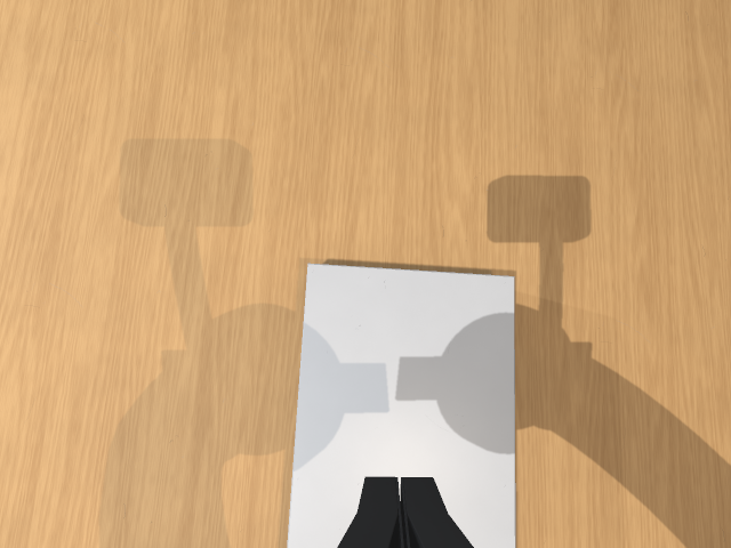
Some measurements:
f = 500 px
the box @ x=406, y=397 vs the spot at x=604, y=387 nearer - the box @ x=406, y=397
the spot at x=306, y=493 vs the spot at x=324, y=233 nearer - the spot at x=306, y=493
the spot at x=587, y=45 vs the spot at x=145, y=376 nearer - the spot at x=145, y=376
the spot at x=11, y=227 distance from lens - 35.9 cm
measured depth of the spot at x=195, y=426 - 34.3 cm
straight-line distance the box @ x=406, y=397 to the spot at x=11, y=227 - 30.2 cm
